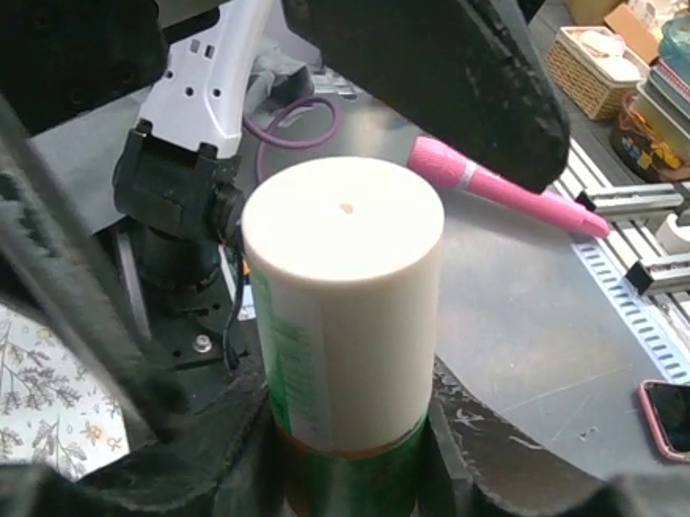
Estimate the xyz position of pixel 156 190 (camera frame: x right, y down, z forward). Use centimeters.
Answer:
(-13.2, -4.7, 47.6)

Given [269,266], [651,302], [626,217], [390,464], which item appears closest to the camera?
[269,266]

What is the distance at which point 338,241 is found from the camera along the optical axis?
7.4cm

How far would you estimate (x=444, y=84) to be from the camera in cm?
9.9

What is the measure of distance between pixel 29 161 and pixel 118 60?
6.8 centimetres

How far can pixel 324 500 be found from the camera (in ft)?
0.334

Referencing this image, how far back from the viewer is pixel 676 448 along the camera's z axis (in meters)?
0.573

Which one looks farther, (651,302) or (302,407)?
(651,302)

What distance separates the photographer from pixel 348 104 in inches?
32.42

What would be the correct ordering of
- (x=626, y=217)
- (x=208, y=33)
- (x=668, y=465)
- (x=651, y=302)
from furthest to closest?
(x=626, y=217), (x=651, y=302), (x=668, y=465), (x=208, y=33)

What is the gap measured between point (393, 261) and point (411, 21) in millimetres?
44

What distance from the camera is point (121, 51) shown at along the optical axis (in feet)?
0.433

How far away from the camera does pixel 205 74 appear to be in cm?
45.7

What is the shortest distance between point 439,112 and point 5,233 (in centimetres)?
6.3

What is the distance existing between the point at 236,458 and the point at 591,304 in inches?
25.84

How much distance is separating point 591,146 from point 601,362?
1.976 metres

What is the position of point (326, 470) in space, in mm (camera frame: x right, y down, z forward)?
(-3, 30, 96)

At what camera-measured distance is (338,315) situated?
74mm

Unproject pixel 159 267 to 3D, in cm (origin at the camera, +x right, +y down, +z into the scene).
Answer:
(-14.9, 0.8, 54.8)

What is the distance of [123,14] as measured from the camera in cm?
12.9

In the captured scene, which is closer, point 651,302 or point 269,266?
point 269,266

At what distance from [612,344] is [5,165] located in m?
0.659

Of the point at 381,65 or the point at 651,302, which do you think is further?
the point at 651,302
